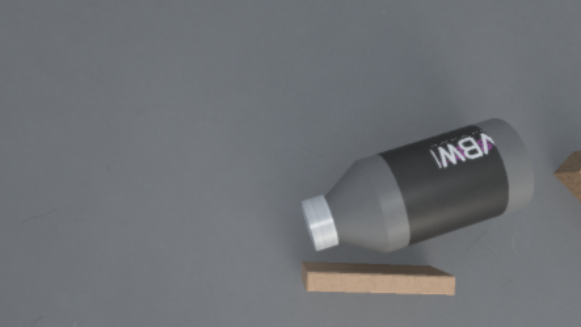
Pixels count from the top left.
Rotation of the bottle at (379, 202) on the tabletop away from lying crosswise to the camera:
17 deg
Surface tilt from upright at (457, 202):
69 deg
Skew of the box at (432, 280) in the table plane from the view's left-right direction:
3 deg
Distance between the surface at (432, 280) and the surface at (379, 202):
5.6 centimeters
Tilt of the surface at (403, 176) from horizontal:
25 deg
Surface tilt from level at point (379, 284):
1 deg
